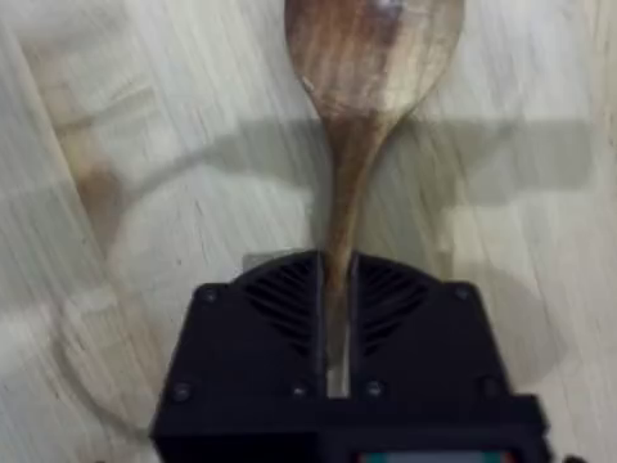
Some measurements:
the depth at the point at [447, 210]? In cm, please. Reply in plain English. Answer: About 20.5 cm.
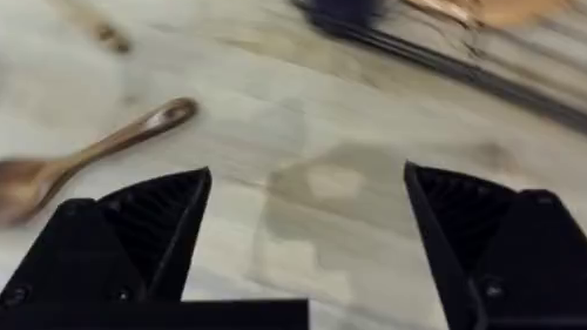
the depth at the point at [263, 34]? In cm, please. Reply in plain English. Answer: About 44.6 cm.
